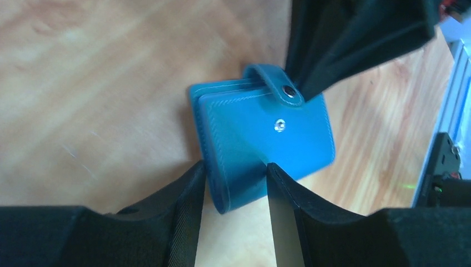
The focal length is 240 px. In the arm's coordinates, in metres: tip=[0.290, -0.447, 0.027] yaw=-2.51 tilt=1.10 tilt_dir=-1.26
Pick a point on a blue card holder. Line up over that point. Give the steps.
Blue card holder: at (260, 127)
Where the gripper would land: (238, 165)
Gap right in the picture ≈ 0.011 m
Gap up in the picture ≈ 0.025 m
Picture right, in the arm's axes = (cos(yaw), sin(yaw)) = (cos(-2.51), sin(-2.51)) = (-0.807, -0.590)
Picture up, in the arm's axes = (-sin(yaw), cos(yaw)) = (0.590, -0.807)
Move = gap right * picture right + gap up * picture up = 0.011 * (-0.807, -0.590) + 0.025 * (0.590, -0.807) = (0.006, -0.027) m
Target = tip + move = (0.290, -0.447) + (0.006, -0.027) = (0.296, -0.474) m
Length of the move = sqrt(0.006^2 + (-0.027)^2) = 0.028 m
Lined up before moving (within 0.02 m)? 0.028 >= 0.02, so no
